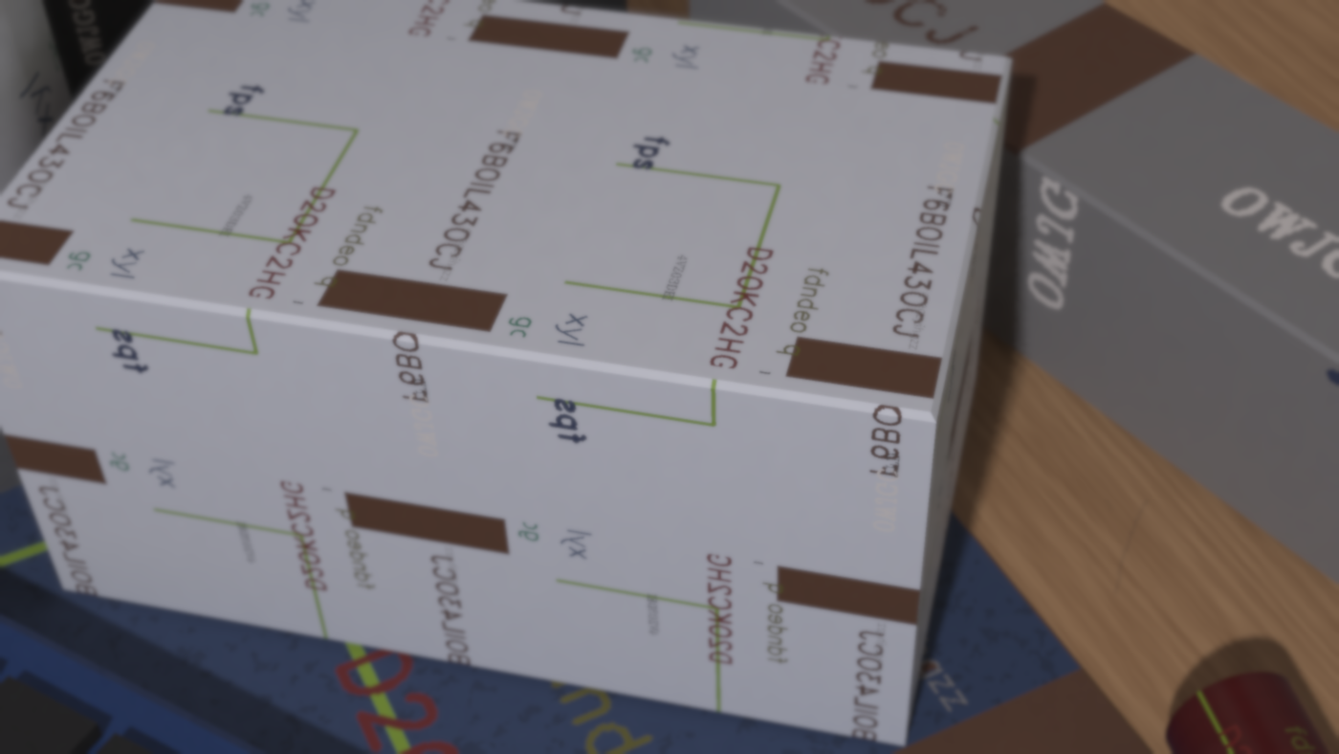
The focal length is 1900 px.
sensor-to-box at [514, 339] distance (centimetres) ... 23
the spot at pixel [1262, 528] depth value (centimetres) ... 29
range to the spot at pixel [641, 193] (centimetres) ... 25
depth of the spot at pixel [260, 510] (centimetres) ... 26
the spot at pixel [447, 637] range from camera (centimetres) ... 27
